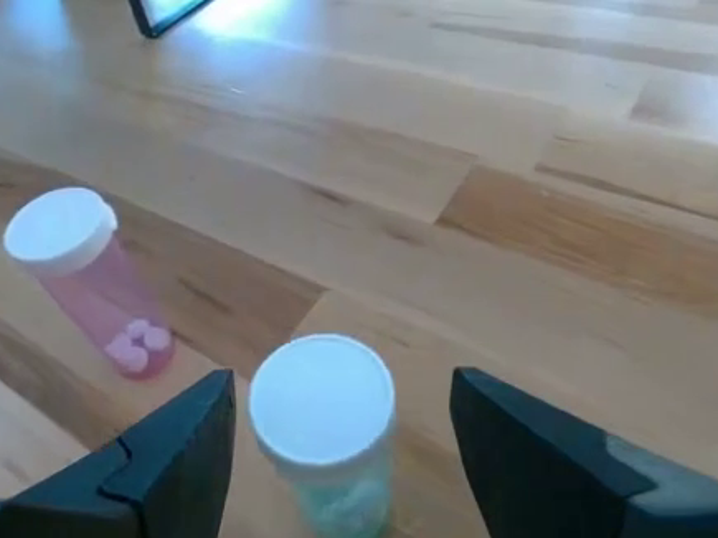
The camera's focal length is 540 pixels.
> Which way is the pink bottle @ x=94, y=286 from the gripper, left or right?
left
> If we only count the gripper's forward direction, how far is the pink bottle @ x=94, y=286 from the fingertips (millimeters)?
37 mm
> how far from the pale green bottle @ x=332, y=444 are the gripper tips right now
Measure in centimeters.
2.0 cm
